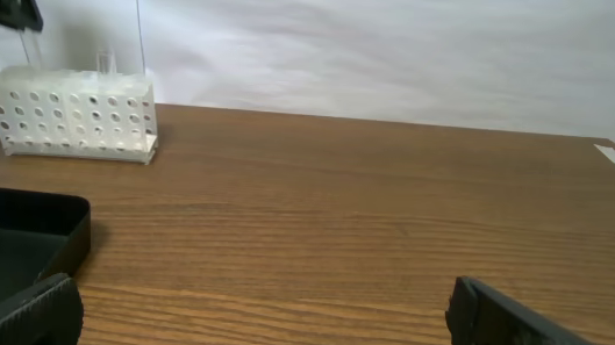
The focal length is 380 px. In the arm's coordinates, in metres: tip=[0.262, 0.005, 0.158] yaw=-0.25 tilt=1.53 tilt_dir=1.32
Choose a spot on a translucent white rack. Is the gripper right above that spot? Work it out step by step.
Translucent white rack: at (70, 114)
Spot straight below the gripper: below the image
Gap right in the image ≈ -0.224 m
Gap up in the image ≈ 0.344 m
Image right, in the arm's axes = (cos(yaw), sin(yaw)) = (cos(-0.25), sin(-0.25)) = (0.969, -0.247)
Image up, in the arm's axes = (-sin(yaw), cos(yaw)) = (0.247, 0.969)
Move = gap right · image right + gap up · image up = -0.224 · (0.969, -0.247) + 0.344 · (0.247, 0.969) = (-0.132, 0.389) m
New position = tip + move = (0.262, 0.005) + (-0.132, 0.389) = (0.130, 0.394) m
Length of the move = √((-0.132)² + 0.389²) = 0.411 m
Lined up (within 0.02 m)? 0.411 ≥ 0.02, so no
